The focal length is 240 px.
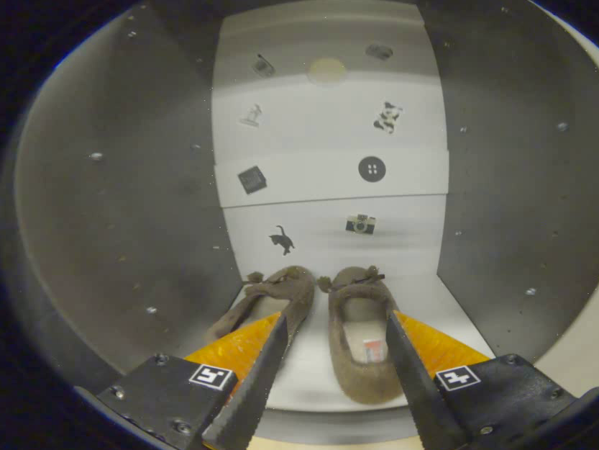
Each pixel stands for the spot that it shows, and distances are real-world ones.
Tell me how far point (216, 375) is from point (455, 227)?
0.327 metres

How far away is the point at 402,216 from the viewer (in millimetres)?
317

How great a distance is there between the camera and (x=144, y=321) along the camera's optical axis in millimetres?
162

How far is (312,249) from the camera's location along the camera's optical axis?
35.6 cm

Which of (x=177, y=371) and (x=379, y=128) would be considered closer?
(x=177, y=371)

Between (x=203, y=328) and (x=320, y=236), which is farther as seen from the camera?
(x=320, y=236)

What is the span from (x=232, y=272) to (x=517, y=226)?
380 millimetres

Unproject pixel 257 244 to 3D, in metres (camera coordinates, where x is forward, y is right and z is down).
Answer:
(0.367, -0.067, 0.034)

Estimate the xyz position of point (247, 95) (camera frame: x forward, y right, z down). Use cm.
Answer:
(29.4, -8.4, -21.8)

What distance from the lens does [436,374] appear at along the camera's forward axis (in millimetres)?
60

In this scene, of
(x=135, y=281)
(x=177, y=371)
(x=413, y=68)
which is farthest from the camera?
(x=413, y=68)

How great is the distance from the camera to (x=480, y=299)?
199 mm

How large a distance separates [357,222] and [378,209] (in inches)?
1.46

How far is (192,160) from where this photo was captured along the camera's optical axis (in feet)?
0.892

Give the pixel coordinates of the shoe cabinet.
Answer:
(120, 202)

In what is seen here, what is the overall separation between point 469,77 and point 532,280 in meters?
0.258

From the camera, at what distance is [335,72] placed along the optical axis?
26.7cm

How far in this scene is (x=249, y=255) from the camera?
1.232ft
